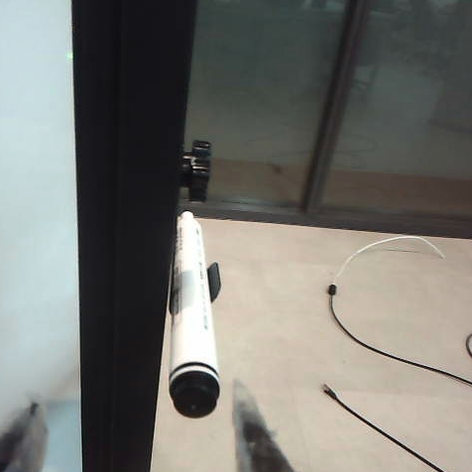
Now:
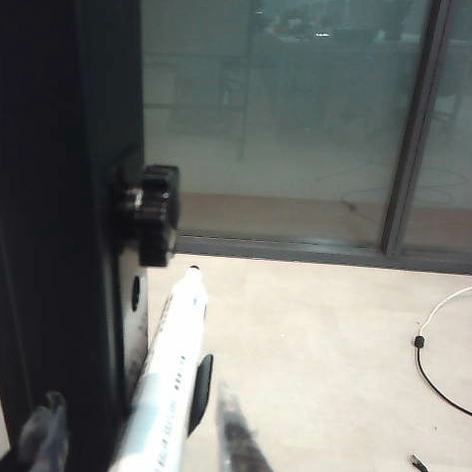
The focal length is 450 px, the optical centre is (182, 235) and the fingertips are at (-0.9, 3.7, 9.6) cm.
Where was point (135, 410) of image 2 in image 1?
[182, 287]
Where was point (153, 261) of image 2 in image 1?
[198, 198]
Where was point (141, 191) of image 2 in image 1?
[194, 157]
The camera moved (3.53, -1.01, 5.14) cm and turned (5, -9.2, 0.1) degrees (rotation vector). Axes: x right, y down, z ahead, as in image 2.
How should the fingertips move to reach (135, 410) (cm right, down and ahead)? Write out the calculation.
Same point in image 1: (182, 287)
Lens distortion: small
Corrected for the turn = (182, 287) rotated by (-5, 9.2, -0.1) degrees = (256, 328)
Parallax in x = 256 - 135 = 121 px
Pixels from centre = 256 - 182 = 74 px
Depth = (focal length * move right - pixels from centre * move ahead) / parallax = (450 * 3.53 - 74 * 5.14) / 121 = (1588.5 - 380.36) / 121 = 1208.14 / 121 = 10.0 cm
Right of the camera = (x - centre x) * depth / focal length = (135 - 182) * 10.0 / 450 = -1.0 cm
Down from the camera = (y - centre y) * depth / focal length = (410 - 235) * 10.0 / 450 = 3.9 cm
From the fingertips = (right, down, depth) - fingertips = (-1.0, 3.9, 10.0) - (-0.9, 3.7, 9.6) = (-0.1, 0.2, 0.4) cm
Would closing now pinch that exact spot? yes
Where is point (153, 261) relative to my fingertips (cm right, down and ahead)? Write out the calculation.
Same point in image 1: (198, 198)
Lens distortion: small
Corrected for the turn = (198, 198) rotated by (-5, 9.2, -0.1) degrees = (271, 237)
Parallax in x = 271 - 153 = 118 px
Pixels from centre = 271 - 182 = 89 px
Depth = (focal length * move right - pixels from centre * move ahead) / parallax = (450 * 3.53 - 89 * 5.14) / 118 = (1588.5 - 457.46) / 118 = 1131.04 / 118 = 9.6 cm
Right of the camera = (x - centre x) * depth / focal length = (153 - 182) * 9.6 / 450 = -0.6 cm
Down from the camera = (y - centre y) * depth / focal length = (261 - 235) * 9.6 / 450 = 0.6 cm
From the fingertips = (right, down, depth) - fingertips = (-0.6, 0.6, 9.6) - (-0.9, 3.7, 9.6) = (0.3, -3.1, 0.0) cm
Would closing now pinch that exact spot? no
